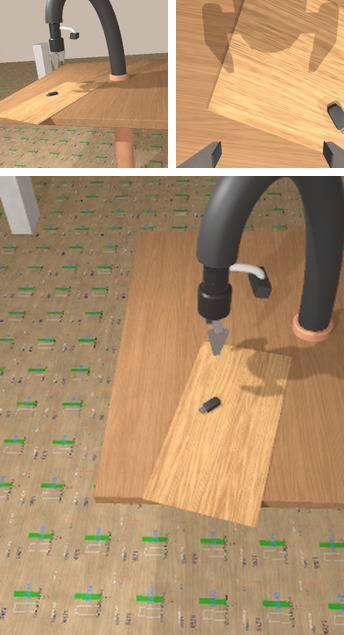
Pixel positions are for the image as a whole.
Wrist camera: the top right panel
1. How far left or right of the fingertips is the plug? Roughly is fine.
Right: 10cm
